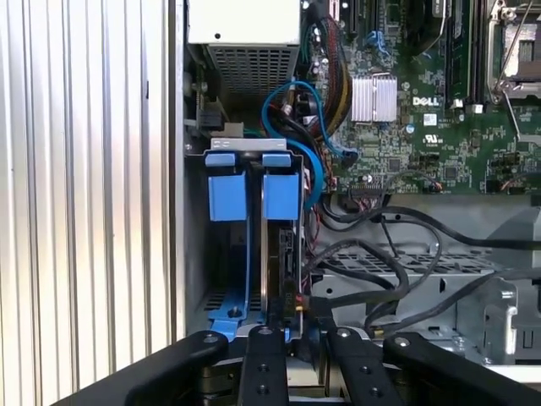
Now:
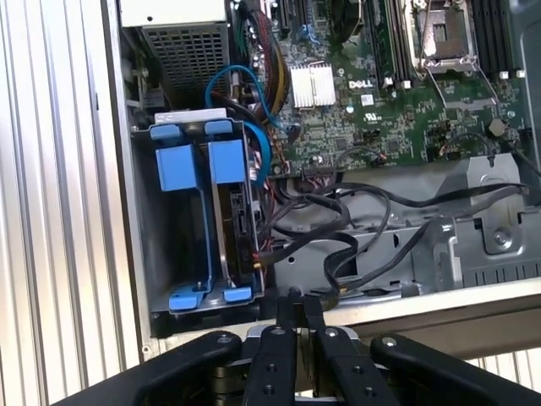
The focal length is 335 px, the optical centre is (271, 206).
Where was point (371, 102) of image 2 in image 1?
[434, 123]
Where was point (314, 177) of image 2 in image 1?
[360, 197]
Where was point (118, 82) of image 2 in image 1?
[178, 103]
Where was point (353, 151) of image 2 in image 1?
[406, 174]
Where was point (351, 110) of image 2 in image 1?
[411, 130]
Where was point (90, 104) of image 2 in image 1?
[141, 92]
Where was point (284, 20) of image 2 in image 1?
[352, 24]
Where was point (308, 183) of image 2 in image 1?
[354, 202]
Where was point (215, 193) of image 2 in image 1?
[264, 227]
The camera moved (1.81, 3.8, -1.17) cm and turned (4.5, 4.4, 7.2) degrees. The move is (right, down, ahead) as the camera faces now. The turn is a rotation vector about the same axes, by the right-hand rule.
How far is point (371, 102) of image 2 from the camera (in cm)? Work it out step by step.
Match in image 1: (434, 123)
Lens distortion: small
Without the rotation = (434, 123) rotated by (-4.5, -4.4, -7.2) degrees = (391, 135)
Disparity in y = 135 − 102 = 33 px
Pixels from centre = 135 − 206 = -71 px
Depth = (focal length × move down − pixels from centre × move ahead) / disparity = (335 × 3.8 − (-71) × (-1.17)) / 33 = (1273 − 83.07) / 33 = 1189.93 / 33 = 36.1 cm
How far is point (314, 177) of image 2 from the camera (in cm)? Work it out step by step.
Match in image 1: (360, 197)
Lens distortion: small
Without the rotation = (360, 197) rotated by (-4.5, -4.4, -7.2) degrees = (333, 214)
Disparity in y = 214 − 177 = 37 px
Pixels from centre = 214 − 206 = 8 px
Depth = (focal length × move down − pixels from centre × move ahead) / disparity = (335 × 3.8 − 8 × (-1.17)) / 37 = (1273 − (-9.36)) / 37 = 1282.36 / 37 = 34.7 cm
